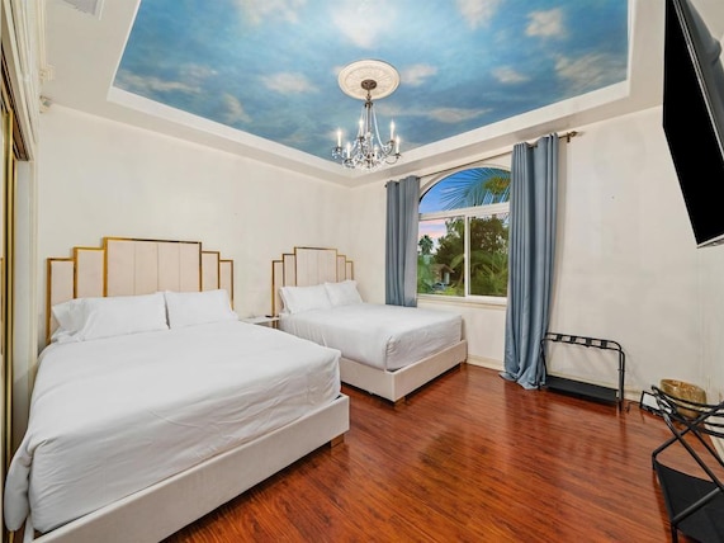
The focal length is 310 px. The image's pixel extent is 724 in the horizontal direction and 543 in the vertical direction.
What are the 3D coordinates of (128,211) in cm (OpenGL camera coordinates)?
(-224, 57, -298)

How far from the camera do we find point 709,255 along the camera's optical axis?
2294mm

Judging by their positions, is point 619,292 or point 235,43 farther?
point 619,292

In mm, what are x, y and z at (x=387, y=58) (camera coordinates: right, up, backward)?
(187, 1573, -2323)

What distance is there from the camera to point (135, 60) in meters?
2.31

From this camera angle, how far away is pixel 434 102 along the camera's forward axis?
2.89m

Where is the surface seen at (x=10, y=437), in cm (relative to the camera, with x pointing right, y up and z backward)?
(-188, -88, -166)

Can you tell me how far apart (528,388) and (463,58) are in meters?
2.97

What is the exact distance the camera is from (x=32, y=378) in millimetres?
1923

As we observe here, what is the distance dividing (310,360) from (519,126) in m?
3.00

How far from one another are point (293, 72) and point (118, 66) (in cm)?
126

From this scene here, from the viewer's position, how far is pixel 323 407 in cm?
202

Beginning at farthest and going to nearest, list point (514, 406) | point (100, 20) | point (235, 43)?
point (514, 406), point (235, 43), point (100, 20)

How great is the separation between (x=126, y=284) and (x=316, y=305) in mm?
2039

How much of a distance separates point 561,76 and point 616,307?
6.78ft

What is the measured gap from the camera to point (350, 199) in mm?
5223

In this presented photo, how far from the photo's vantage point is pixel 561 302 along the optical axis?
3.17 meters

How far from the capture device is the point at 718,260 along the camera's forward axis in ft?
6.87

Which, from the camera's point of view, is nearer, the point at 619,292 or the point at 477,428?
the point at 477,428

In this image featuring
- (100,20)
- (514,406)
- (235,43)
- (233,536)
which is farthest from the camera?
(514,406)

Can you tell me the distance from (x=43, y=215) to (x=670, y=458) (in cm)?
490

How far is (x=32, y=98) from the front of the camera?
1.68 metres
